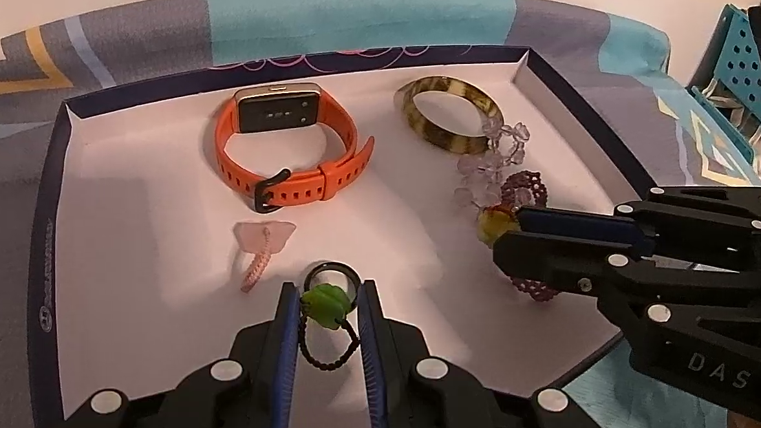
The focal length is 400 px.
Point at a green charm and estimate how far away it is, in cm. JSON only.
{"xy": [324, 302], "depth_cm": 12.5}
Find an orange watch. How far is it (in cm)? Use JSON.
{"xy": [299, 103], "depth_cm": 19.2}
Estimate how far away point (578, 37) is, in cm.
34.0
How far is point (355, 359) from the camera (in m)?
0.134
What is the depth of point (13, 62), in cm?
18.5
